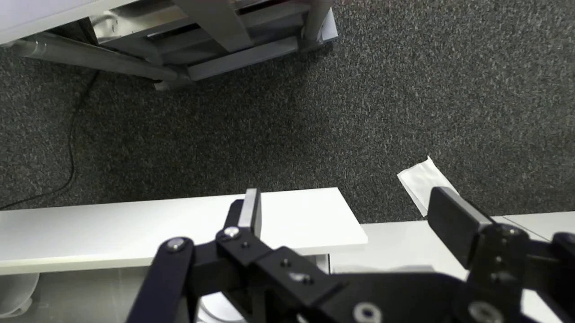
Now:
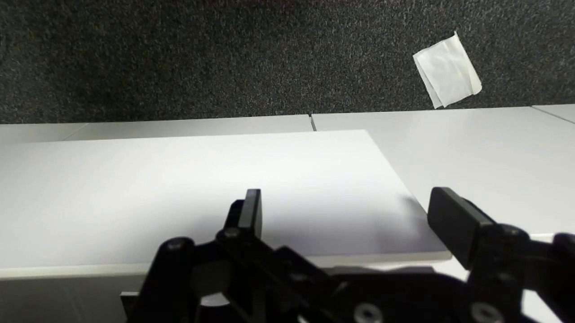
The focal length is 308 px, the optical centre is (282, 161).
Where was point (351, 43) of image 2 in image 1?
[345, 167]
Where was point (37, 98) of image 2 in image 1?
hidden
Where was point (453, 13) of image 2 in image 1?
[424, 142]
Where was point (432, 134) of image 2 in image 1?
[415, 247]
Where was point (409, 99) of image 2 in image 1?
[400, 209]
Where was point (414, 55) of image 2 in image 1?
[398, 174]
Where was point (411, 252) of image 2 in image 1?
out of view
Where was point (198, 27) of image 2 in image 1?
[224, 159]
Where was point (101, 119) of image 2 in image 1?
hidden
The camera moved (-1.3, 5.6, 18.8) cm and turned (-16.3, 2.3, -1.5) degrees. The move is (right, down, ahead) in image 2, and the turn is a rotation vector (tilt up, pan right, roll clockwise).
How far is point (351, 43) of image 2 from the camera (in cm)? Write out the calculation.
In image 1: (345, 167)
Lens distortion: small
With the camera's turn undone = (345, 167) rotated by (16.3, -2.3, 1.5) degrees = (335, 79)
Parallax in y = 79 - 43 = 36 px
Pixels from centre = 79 - 161 = -82 px
Depth = (focal length * move down - pixels from centre * move ahead) / parallax = (308 * 5.6 - (-82) * 18.8) / 36 = (1724.8 - (-1541.6)) / 36 = 3266.4 / 36 = 90.7 cm
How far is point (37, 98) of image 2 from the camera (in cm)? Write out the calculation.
In image 1: hidden, so can't triangulate
Depth ~ 95.2 cm
